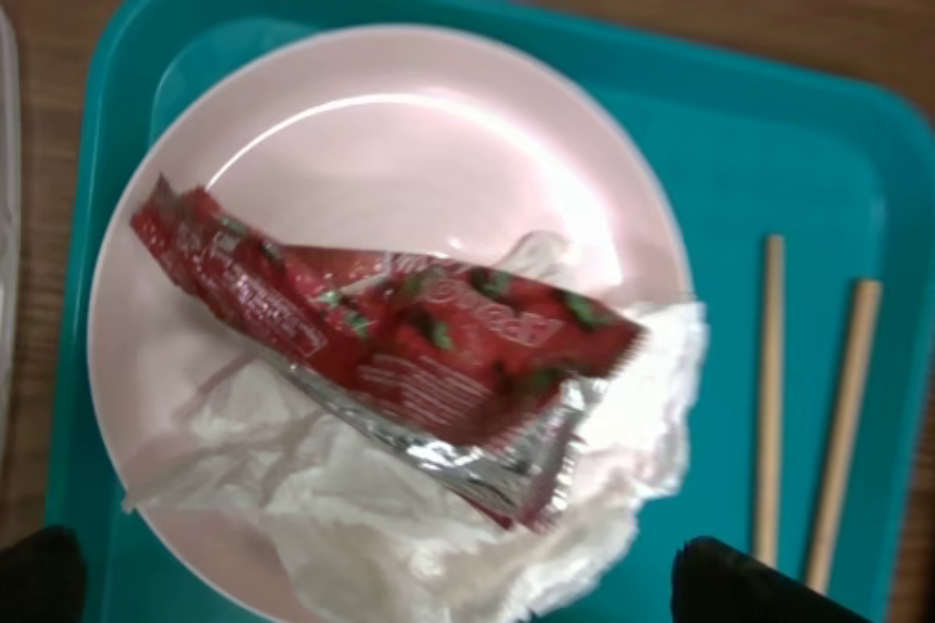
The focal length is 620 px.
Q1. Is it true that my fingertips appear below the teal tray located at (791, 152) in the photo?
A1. yes

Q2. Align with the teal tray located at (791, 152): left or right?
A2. right

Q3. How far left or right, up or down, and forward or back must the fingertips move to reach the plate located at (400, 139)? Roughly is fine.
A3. right: 1 centimetre, up: 4 centimetres and forward: 14 centimetres

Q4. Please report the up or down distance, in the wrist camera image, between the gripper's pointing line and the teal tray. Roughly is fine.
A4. up: 4 centimetres

